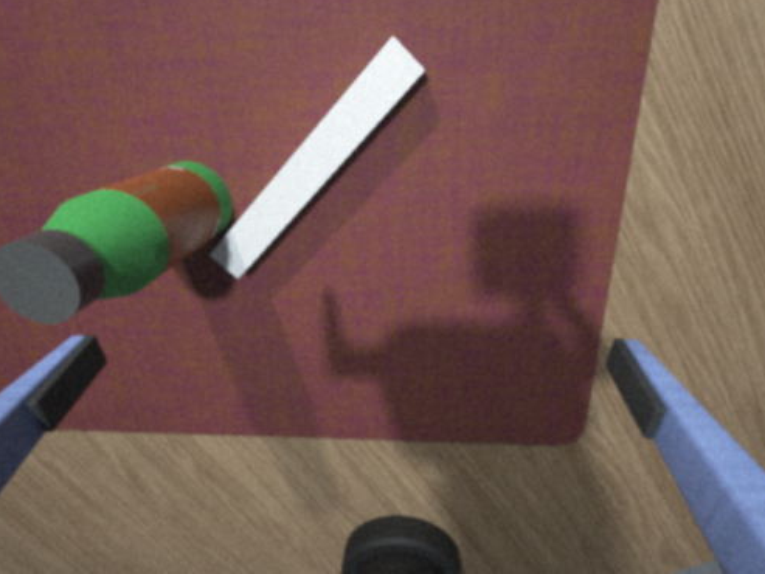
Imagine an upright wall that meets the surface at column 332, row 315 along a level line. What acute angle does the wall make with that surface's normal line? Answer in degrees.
About 0°

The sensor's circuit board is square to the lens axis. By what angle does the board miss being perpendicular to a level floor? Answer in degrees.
About 65°

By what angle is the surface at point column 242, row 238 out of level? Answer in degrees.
About 0°

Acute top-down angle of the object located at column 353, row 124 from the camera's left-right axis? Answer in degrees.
About 47°

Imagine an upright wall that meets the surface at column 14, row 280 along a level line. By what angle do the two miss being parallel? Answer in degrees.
About 90°

